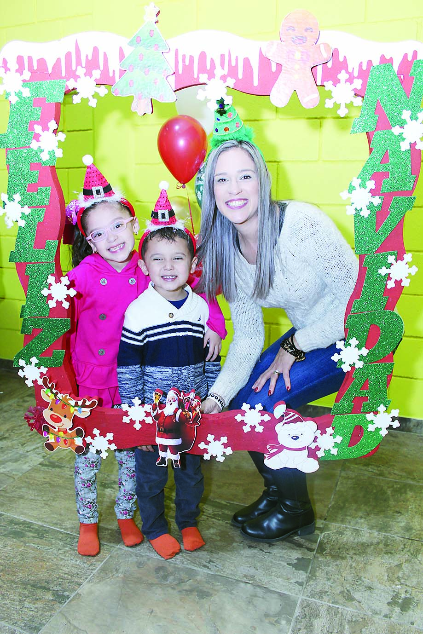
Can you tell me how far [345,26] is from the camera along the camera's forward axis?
2.10 meters

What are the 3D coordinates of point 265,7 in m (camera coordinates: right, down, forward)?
(0.21, -1.23, 2.18)

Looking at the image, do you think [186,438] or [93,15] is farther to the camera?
[93,15]

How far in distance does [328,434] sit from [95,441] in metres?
0.63

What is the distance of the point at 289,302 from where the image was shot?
157 centimetres

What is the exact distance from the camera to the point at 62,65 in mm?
1346

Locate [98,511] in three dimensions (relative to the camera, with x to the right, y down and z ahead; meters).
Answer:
(-0.37, 0.63, 1.79)

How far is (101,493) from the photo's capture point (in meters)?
1.89

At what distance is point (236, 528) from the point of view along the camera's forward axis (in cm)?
171

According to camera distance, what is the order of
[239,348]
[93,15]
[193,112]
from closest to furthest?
[239,348]
[193,112]
[93,15]

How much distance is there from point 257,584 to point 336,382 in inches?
23.2

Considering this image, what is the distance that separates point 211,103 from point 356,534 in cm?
131

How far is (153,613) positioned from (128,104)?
2010 millimetres

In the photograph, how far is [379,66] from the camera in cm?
124

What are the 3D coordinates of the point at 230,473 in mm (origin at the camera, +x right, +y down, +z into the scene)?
(72, 579, 2039)

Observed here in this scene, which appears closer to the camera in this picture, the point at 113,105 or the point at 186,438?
the point at 186,438

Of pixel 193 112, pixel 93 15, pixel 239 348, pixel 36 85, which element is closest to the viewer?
pixel 36 85

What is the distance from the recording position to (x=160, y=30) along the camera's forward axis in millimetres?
2354

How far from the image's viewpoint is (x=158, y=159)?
2.43 metres

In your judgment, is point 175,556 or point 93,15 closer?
point 175,556

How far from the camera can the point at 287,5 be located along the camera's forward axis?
215 cm

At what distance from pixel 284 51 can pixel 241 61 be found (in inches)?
3.9

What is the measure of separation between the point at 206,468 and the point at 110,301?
0.88 meters
